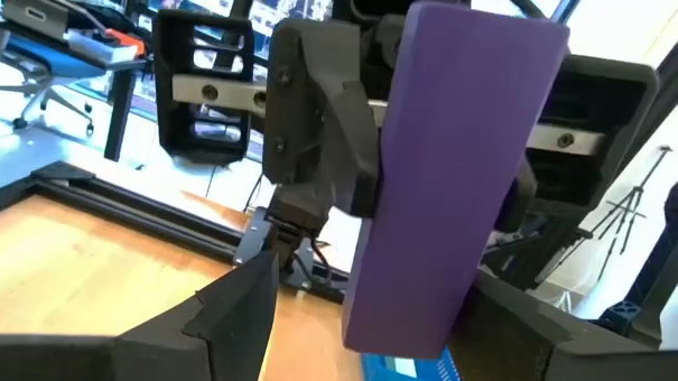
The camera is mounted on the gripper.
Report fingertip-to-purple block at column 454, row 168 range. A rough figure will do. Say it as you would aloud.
Five centimetres.

